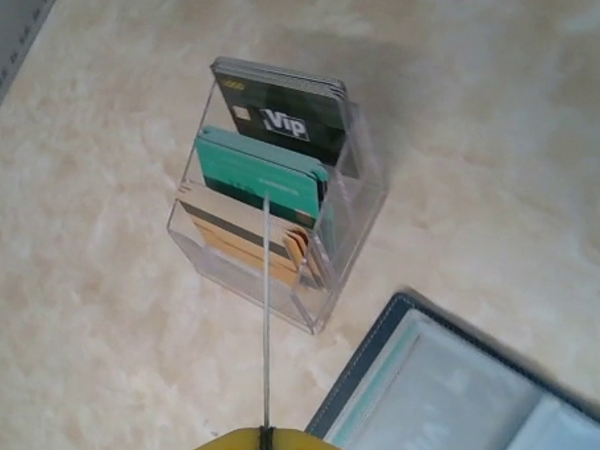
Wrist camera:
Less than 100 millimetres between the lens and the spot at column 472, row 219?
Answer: No.
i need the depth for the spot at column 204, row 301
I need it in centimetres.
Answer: The camera is 34.7 centimetres from the spot at column 204, row 301.
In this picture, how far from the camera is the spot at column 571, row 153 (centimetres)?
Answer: Around 27.1 centimetres.
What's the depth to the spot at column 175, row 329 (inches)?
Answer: It's roughly 13.8 inches from the lens.
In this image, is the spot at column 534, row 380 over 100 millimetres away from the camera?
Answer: Yes.
